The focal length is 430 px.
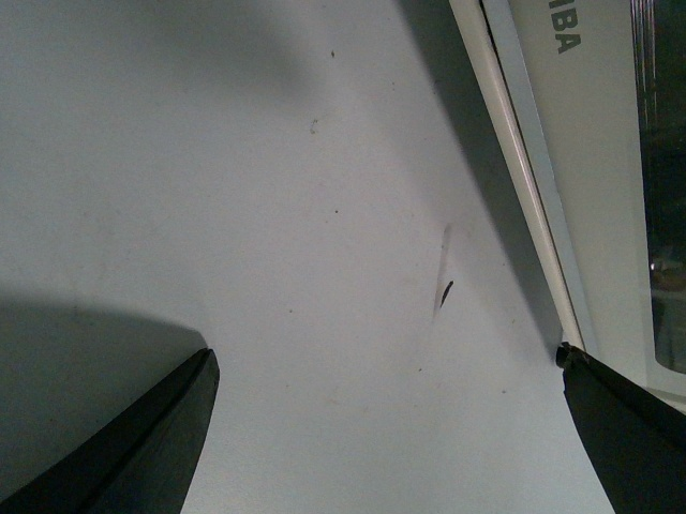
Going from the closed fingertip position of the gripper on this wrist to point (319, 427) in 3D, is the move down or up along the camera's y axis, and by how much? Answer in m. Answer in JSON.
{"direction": "down", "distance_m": 0.029}

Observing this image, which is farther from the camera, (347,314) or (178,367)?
(347,314)

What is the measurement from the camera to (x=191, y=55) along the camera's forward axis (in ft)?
0.291

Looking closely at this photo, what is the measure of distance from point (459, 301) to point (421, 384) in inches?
1.68

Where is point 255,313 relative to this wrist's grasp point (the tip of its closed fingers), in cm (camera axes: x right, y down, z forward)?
(-3.1, -0.9, 0.7)

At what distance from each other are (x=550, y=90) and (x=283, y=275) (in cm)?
9.4

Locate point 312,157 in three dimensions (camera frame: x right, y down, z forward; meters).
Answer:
(-0.008, -0.029, 0.117)

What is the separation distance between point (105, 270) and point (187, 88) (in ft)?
0.134

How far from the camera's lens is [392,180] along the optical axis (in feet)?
0.481

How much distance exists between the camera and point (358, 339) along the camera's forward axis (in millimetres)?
141

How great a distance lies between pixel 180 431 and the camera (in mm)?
81

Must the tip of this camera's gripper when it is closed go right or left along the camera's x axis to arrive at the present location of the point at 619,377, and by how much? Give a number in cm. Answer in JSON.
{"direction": "right", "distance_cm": 4.7}

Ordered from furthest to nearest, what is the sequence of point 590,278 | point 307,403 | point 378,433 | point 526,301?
point 526,301 > point 590,278 > point 378,433 > point 307,403

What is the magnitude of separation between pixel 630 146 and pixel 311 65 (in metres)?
0.098

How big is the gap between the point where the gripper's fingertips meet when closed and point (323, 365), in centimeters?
3.3

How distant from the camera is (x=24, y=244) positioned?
2.84 inches

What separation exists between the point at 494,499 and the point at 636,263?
16.8 centimetres

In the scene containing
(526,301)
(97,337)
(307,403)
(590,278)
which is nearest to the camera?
(97,337)

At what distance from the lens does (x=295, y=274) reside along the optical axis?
117 mm

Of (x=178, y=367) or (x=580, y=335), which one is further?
(x=580, y=335)

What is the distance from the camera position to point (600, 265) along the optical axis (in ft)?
0.587

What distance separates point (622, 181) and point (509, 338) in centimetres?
13.2

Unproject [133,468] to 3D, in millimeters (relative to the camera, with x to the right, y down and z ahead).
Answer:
(-33, 33, 68)

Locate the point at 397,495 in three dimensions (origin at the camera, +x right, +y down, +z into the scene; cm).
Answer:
(2.2, 9.3, 17.1)

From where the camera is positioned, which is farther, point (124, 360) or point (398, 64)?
point (398, 64)

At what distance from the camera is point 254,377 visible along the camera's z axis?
110mm

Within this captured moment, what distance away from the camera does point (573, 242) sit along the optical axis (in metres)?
0.175
